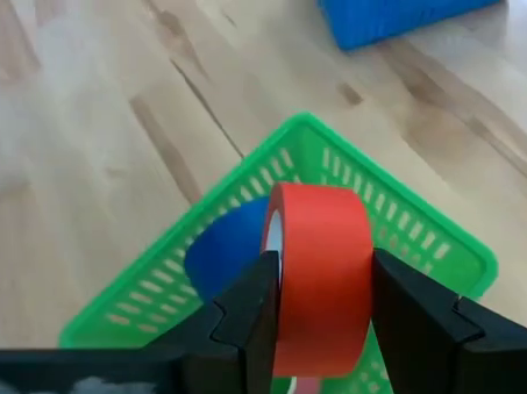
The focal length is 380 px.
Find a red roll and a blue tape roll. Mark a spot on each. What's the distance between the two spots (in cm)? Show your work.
Red roll: at (318, 231), depth ≈ 10.2 cm
Blue tape roll: at (225, 249), depth ≈ 16.2 cm
Difference in the image plane ≈ 3.8 cm
Depth difference = 16.2 - 10.2 = 6.0 cm
Straight-line distance = √(difference in the image plane² + depth difference²) = √(3.8² + 6.0²) = 7.1 cm
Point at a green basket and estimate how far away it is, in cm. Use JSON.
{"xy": [150, 299], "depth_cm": 19.2}
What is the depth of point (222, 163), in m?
0.245
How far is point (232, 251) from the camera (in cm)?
16.1
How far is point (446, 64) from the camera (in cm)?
24.7
